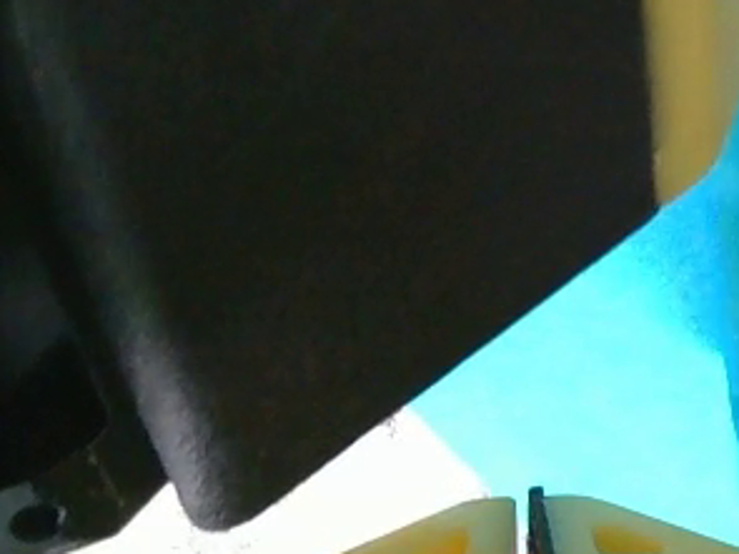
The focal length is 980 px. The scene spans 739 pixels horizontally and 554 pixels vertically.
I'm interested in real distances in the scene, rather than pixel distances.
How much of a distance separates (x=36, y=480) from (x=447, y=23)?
0.125 feet

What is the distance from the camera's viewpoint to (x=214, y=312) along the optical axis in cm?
5.4

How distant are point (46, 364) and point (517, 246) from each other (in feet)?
0.10

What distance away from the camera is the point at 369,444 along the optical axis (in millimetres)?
164

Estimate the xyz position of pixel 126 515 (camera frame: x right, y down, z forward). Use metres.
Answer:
(-0.015, 0.015, 0.069)

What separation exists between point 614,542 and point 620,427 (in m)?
0.04

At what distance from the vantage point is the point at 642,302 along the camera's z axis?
0.362ft

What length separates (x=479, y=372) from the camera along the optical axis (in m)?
0.14

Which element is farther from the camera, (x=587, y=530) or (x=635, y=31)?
(x=587, y=530)

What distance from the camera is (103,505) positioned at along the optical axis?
6.8 cm

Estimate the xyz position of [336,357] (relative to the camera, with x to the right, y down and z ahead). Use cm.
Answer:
(-0.2, 0.4, 5.8)

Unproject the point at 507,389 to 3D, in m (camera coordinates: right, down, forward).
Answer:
(0.019, 0.015, 0.133)

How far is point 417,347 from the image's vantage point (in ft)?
0.20

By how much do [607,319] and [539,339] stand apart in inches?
0.48

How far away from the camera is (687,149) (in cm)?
5.8

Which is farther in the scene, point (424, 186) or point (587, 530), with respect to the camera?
point (587, 530)

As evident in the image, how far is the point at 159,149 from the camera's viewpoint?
4.9cm

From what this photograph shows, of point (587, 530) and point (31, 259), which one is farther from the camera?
point (587, 530)

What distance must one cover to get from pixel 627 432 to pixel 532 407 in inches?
0.59

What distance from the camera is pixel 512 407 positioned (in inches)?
5.28
